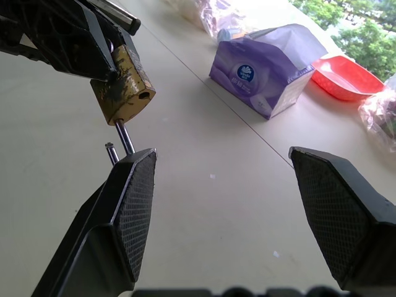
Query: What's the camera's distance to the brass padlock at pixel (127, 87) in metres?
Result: 0.118 m
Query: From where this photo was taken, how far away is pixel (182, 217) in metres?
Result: 0.219 m
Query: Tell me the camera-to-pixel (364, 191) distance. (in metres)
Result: 0.064 m
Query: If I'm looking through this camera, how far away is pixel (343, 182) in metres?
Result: 0.068 m
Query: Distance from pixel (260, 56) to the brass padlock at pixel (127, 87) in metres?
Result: 0.242 m
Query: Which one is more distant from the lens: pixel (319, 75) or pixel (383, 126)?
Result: pixel (319, 75)
